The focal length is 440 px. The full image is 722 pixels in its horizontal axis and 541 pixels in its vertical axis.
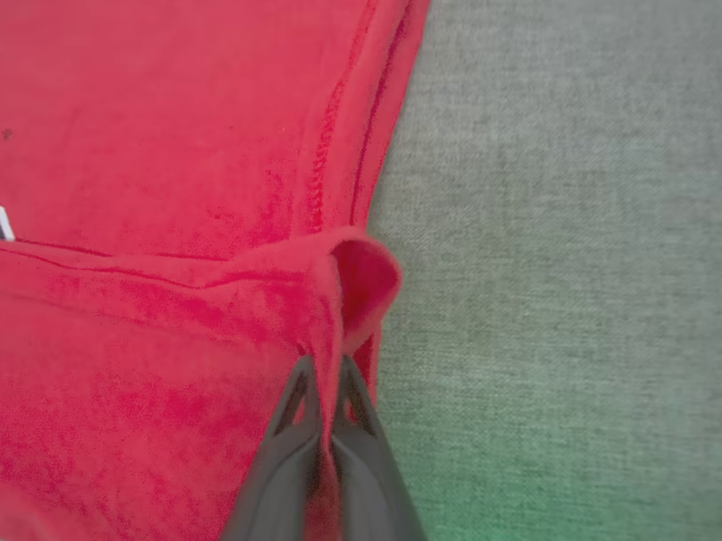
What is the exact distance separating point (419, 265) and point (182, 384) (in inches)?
2.81

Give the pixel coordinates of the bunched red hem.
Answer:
(360, 273)

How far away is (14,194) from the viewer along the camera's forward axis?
0.453ft

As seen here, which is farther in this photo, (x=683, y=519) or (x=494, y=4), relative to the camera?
(x=494, y=4)

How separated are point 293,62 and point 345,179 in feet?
0.172

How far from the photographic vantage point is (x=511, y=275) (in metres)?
0.119

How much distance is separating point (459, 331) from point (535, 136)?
6.2 cm

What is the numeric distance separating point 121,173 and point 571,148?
5.38 inches

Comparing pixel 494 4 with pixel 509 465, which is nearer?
pixel 509 465

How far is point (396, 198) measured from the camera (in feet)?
0.426

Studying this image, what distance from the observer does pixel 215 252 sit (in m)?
0.124

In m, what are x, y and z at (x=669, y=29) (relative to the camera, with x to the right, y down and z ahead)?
(0.095, -0.075, 0.144)

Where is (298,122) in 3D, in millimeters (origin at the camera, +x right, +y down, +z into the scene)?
(-20, -46, 137)

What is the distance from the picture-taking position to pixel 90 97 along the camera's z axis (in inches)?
5.88

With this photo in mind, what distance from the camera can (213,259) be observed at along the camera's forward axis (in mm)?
123

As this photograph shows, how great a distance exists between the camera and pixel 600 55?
0.466ft

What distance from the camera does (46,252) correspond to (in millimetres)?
127

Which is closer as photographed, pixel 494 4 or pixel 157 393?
pixel 157 393
